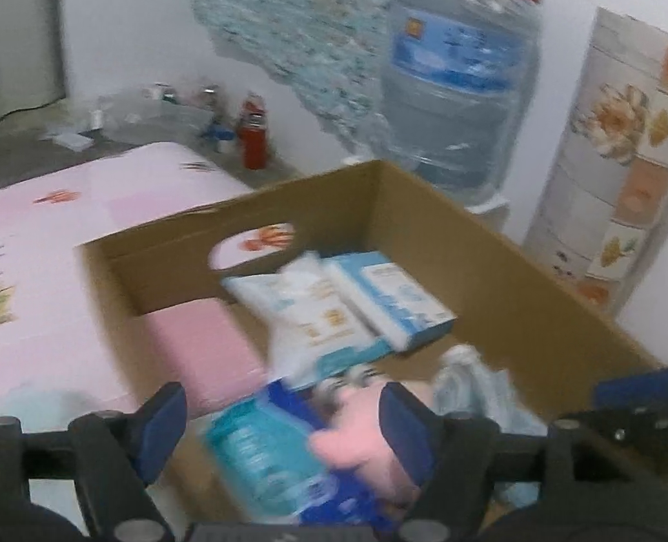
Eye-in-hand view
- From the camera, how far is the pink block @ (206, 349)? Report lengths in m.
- 0.356m
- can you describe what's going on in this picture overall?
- an open cardboard box holding a mix of packets, a pink soft-looking toy and other small items sits on a surface with a pale pink patterned cover. dark gripper fingers show at the bottom of the view. behind it there's a big water bottle, a white wall with a rough bluish patch, and some clutter on the floor.
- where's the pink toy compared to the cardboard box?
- the pink toy is inside the cardboard box.
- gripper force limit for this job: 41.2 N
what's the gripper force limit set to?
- the gripper force limit is 41.2 N.
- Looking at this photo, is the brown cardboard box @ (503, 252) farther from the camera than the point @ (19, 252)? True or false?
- false
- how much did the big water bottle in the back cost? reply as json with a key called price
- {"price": "can't tell from the photo"}
